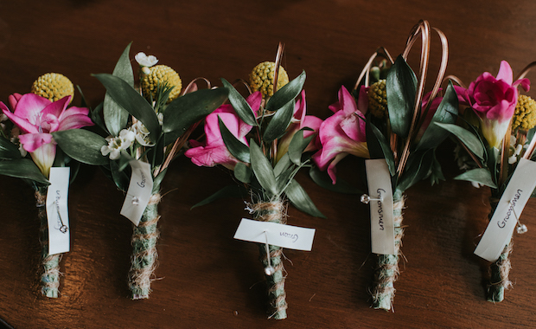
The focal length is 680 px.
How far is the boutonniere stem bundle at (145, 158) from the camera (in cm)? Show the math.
Edges: (218, 87), (135, 299)
Real span ≈ 13.8 cm
Apparent span = sqrt((218 - 135)^2 + (299 - 87)^2) = 228 px
Depth = focal length * real span / apparent span = 680 * 13.8 / 228 = 41.2 cm
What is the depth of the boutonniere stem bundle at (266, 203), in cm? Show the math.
Edges: (280, 43), (268, 318)
Real span ≈ 16.5 cm
Apparent span = sqrt((280 - 268)^2 + (318 - 43)^2) = 275 px
Depth = focal length * real span / apparent span = 680 * 16.5 / 275 = 40.8 cm
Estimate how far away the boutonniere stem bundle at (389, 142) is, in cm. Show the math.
Edges: (425, 20), (387, 310)
Real span ≈ 17.5 cm
Apparent span = sqrt((425 - 387)^2 + (310 - 20)^2) = 292 px
Depth = focal length * real span / apparent span = 680 * 17.5 / 292 = 40.8 cm
